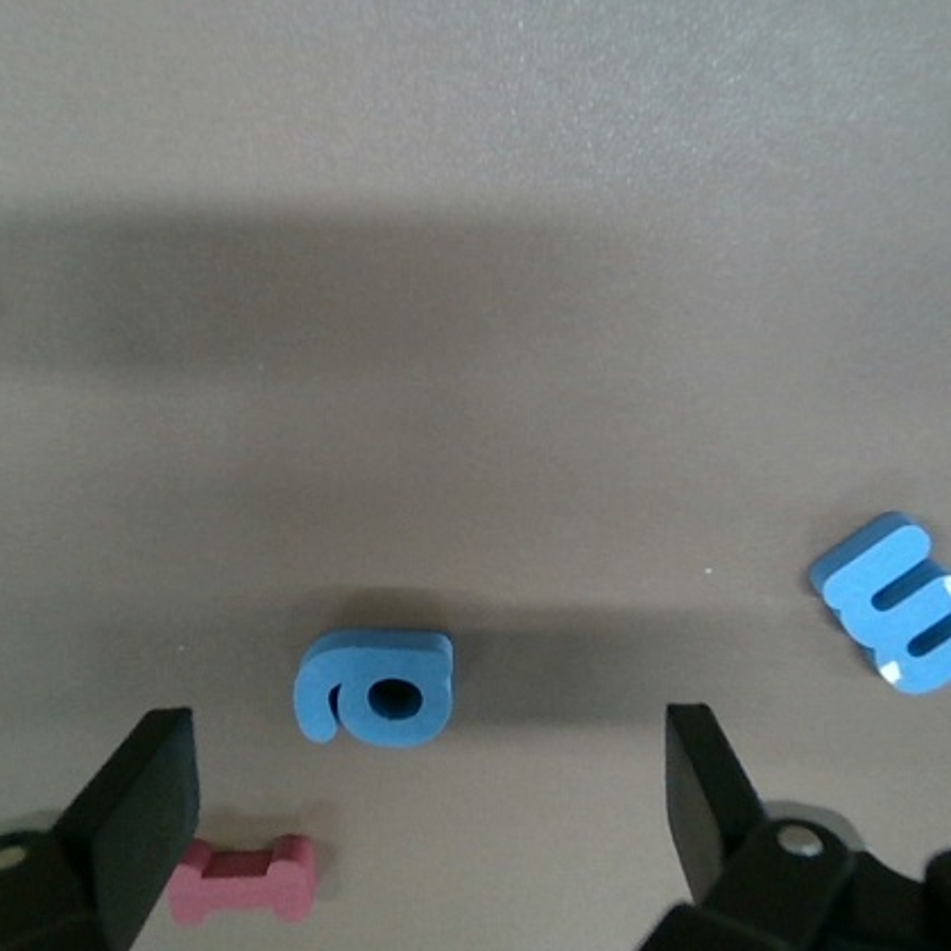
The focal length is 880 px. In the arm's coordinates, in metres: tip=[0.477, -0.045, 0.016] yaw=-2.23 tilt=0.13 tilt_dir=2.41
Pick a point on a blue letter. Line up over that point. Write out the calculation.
Blue letter: pixel (374, 684)
Going straight down, the gripper lands at: (434, 683)
Error right in the picture ≈ -0.013 m
Error up in the picture ≈ -0.004 m
Picture right, in the arm's axes = (cos(yaw), sin(yaw)) = (cos(-2.23), sin(-2.23)) = (-0.612, -0.790)
Picture up, in the arm's axes = (-sin(yaw), cos(yaw)) = (0.790, -0.612)
Move = error right * picture right + error up * picture up = -0.013 * (-0.612, -0.790) + (-0.004) * (0.790, -0.612) = (0.005, 0.013) m
Goal = tip + move = (0.477, -0.045) + (0.005, 0.013) = (0.482, -0.032) m
Distance to move = sqrt(0.005^2 + 0.013^2) = 0.014 m
Lined up already (within 0.02 m)? 0.014 < 0.02, so yes
